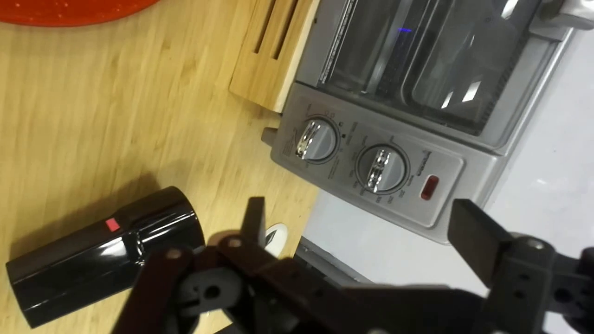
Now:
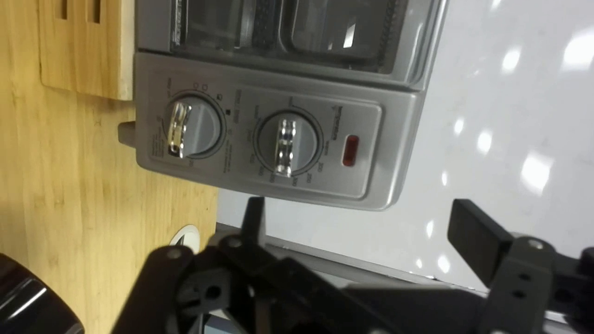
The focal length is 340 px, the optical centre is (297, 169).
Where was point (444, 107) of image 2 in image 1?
[557, 189]
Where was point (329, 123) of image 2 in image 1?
[417, 162]
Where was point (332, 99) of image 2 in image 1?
[424, 145]
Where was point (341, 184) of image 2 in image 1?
[415, 212]
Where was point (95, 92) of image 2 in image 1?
[259, 102]
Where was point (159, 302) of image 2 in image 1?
on the gripper
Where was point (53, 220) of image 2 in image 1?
[203, 181]
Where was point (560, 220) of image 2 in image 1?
out of view
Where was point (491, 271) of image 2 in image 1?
on the gripper
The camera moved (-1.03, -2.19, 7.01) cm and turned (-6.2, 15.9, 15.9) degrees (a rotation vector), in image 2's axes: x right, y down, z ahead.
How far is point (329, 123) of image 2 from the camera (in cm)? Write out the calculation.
Match in image 1: (417, 162)
Lens distortion: small
With the camera's turn undone = (417, 162) rotated by (6.2, -15.9, -15.9) degrees = (309, 108)
Parallax in x = 309 - 329 = -20 px
Pixels from centre = 309 - 297 = 12 px
Depth = (focal length · move right - pixels from centre · move ahead) / parallax = (340 · (-1.03) - 12 · 7.01) / (-20) = (-350.2 - 84.12) / (-20) = -434.32 / (-20) = 21.7 cm
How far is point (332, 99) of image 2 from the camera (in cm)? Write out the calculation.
Match in image 1: (424, 145)
Lens distortion: small
With the camera's turn undone = (424, 145) rotated by (6.2, -15.9, -15.9) degrees = (311, 90)
Parallax in x = 311 - 332 = -21 px
Pixels from centre = 311 - 297 = 14 px
Depth = (focal length · move right - pixels from centre · move ahead) / parallax = (340 · (-1.03) - 14 · 7.01) / (-21) = (-350.2 - 98.14) / (-21) = -448.34 / (-21) = 21.3 cm
